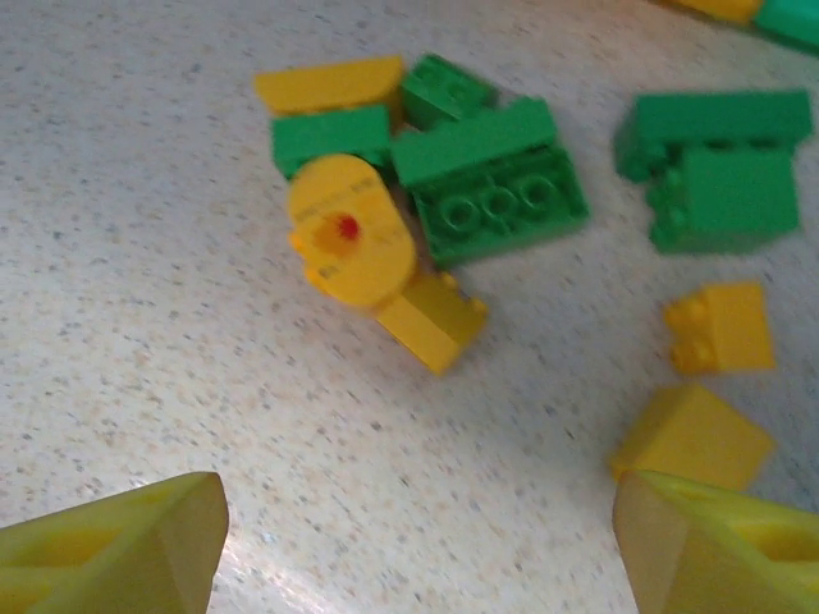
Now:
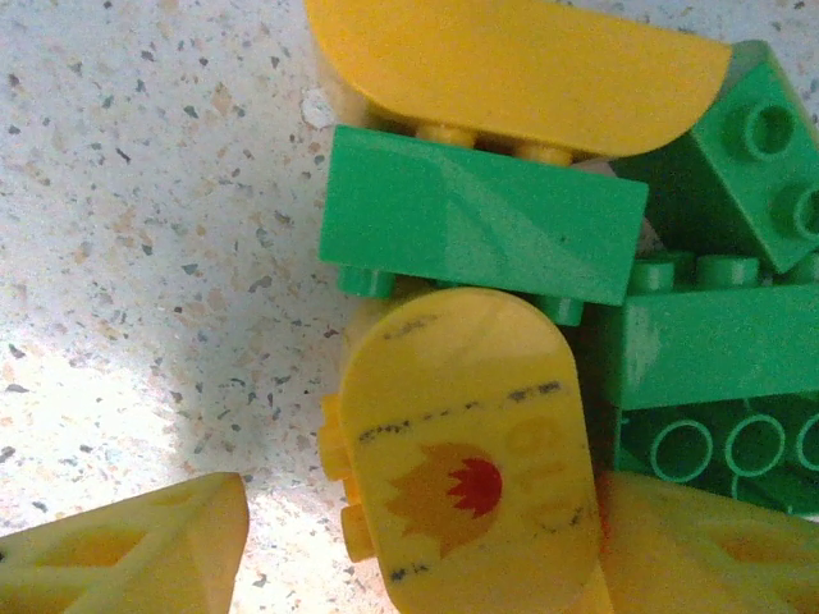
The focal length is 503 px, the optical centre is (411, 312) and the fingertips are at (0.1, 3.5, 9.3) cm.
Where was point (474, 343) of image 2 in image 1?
[331, 172]
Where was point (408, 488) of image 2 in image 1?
[320, 235]
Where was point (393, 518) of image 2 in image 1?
[316, 248]
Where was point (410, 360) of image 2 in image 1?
[309, 184]
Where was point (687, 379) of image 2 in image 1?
[427, 165]
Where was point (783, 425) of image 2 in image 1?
[508, 188]
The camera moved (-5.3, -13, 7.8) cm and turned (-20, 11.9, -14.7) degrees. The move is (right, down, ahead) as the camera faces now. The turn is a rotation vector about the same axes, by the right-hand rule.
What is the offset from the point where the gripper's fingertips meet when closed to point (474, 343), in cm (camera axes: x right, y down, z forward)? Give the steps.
In image 1: (331, 172)
Lens distortion: small
Corrected for the turn = (331, 172) rotated by (20, -11.9, 14.7) degrees = (267, -99)
Disparity in y = -99 − 343 = -442 px
Pixels from centre = -99 − 312 = -411 px
Depth = (focal length × move down − pixels from centre × move ahead) / disparity = (503 × (-13) − (-411) × 7.8) / (-442) = (-6539 − (-3205.8)) / (-442) = -3333.2 / (-442) = 7.5 cm
Right of the camera = (x − centre x) × depth / focal length = (474 − 411) × 7.5 / 503 = 0.9 cm
Down from the camera = (y − centre y) × depth / focal length = (343 − 312) × 7.5 / 503 = 0.5 cm
Offset = (right, down, depth) − fingertips = (0.9, 0.5, 7.5) − (0.1, 3.5, 9.3) = (0.8, -3.0, -1.8) cm
Would the fingertips close on that exact spot? no
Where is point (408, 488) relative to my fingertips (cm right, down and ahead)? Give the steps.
In image 1: (320, 235)
Lens distortion: small
Corrected for the turn = (320, 235) rotated by (20, -11.9, 14.7) degrees = (238, -16)
Disparity in y = -16 − 488 = -504 px
Pixels from centre = -16 − 312 = -328 px
Depth = (focal length × move down − pixels from centre × move ahead) / disparity = (503 × (-13) − (-328) × 7.8) / (-504) = (-6539 − (-2558.4)) / (-504) = -3980.6 / (-504) = 7.9 cm
Right of the camera = (x − centre x) × depth / focal length = (408 − 411) × 7.9 / 503 = 0.0 cm
Down from the camera = (y − centre y) × depth / focal length = (488 − 312) × 7.9 / 503 = 2.8 cm
Offset = (right, down, depth) − fingertips = (0.0, 2.8, 7.9) − (0.1, 3.5, 9.3) = (-0.1, -0.7, -1.4) cm
Would the fingertips close on that exact spot? maybe
